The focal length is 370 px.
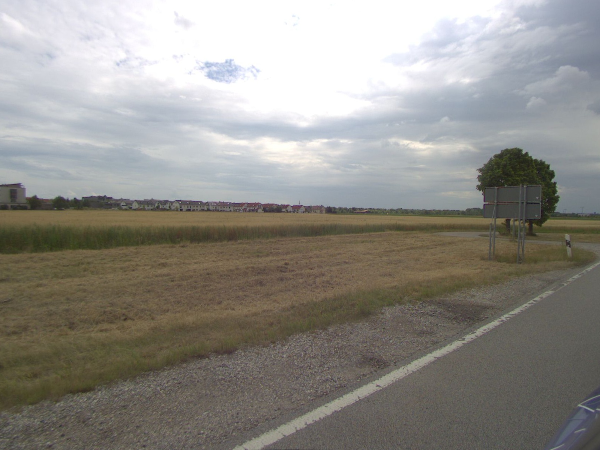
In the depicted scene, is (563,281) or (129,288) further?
(563,281)

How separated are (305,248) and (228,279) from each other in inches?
348

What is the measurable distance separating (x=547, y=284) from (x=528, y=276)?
0.72 m

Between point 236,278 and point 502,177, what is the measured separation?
33.7m

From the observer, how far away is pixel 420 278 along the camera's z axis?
990 centimetres

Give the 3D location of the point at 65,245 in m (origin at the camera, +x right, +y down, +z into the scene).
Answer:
(-9.55, 0.79, 14.90)

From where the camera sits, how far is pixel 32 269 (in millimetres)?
10036

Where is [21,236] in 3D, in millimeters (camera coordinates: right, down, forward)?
(-10852, 416, 14227)

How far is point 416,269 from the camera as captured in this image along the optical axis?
11898mm

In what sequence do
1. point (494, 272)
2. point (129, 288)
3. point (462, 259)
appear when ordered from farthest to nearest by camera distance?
point (462, 259) > point (494, 272) > point (129, 288)

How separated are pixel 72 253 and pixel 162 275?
5533mm

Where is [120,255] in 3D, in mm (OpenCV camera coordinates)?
(-6191, 1011, 12696)

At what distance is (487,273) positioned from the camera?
1068 cm

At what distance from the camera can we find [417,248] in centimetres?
1848

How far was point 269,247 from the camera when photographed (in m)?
17.3

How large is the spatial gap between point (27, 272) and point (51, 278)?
1192mm

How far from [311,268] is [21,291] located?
23.6ft

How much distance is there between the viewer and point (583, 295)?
7563mm

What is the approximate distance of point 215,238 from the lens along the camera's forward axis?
69.2 ft

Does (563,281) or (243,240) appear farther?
(243,240)

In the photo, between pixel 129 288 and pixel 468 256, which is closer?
pixel 129 288

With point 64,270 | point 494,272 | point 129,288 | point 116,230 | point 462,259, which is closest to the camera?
point 129,288

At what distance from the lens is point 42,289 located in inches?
296
